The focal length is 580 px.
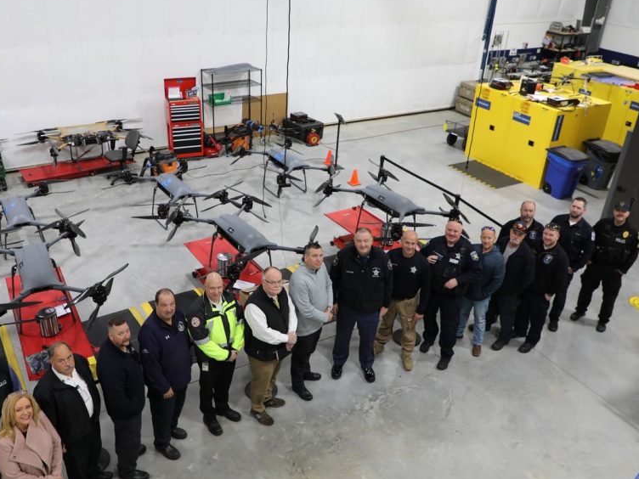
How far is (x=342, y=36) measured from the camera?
13.7 metres

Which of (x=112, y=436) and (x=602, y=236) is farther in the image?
(x=602, y=236)

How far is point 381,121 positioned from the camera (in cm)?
1537

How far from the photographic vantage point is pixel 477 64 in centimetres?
1641

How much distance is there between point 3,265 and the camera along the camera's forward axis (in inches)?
319

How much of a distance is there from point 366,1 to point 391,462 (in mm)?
11320

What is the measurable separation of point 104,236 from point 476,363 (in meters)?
5.85

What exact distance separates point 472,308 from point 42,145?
28.8ft

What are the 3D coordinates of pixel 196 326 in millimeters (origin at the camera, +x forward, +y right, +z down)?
(4819, -1038, 735)

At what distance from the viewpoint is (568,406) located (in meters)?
6.27

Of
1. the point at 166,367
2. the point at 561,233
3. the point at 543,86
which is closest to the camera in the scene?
the point at 166,367

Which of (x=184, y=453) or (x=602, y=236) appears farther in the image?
(x=602, y=236)

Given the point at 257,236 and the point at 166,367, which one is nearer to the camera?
the point at 166,367

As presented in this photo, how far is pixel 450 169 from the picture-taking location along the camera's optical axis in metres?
12.5

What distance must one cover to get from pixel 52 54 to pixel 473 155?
8.98m

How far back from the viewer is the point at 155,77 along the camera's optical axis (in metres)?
11.7

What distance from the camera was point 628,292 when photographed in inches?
330

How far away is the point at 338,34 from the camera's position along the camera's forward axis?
1365cm

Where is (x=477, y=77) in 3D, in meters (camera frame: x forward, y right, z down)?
(16.68, 4.52, -4.63)

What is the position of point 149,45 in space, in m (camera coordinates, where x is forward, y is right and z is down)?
(11.41, -3.41, -3.90)

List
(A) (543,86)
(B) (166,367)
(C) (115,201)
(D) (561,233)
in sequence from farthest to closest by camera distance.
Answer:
(A) (543,86), (C) (115,201), (D) (561,233), (B) (166,367)

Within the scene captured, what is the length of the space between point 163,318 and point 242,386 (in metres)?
1.89

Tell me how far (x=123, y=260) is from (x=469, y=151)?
767 centimetres
